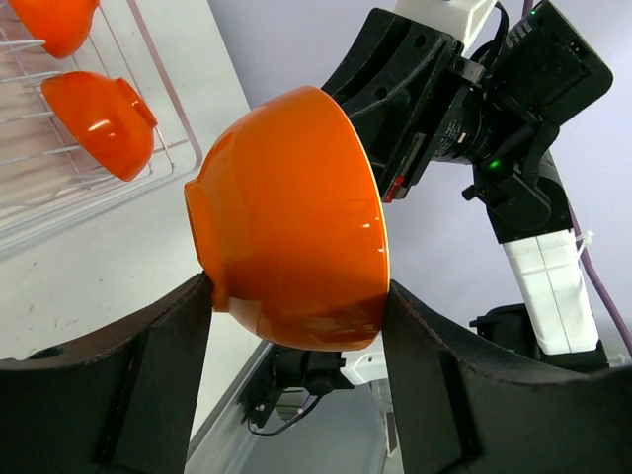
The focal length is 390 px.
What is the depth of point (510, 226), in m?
0.323
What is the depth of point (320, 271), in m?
0.127
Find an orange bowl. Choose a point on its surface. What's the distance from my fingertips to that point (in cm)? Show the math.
Where the fingertips would meet: pixel (299, 285), depth ≈ 14.9 cm
Orange bowl: pixel (283, 204), depth ≈ 12.6 cm
Ahead = object depth - fingertip depth = 12.6 - 14.9 = -2.3 cm
Right of the fingertips ≈ -0.4 cm
Down from the fingertips ≈ -2.9 cm
Distance = √(ahead² + right² + down²) = √((-2.3)² + (-0.4)² + (-2.9)²) = 3.7 cm
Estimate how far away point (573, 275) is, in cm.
35.2
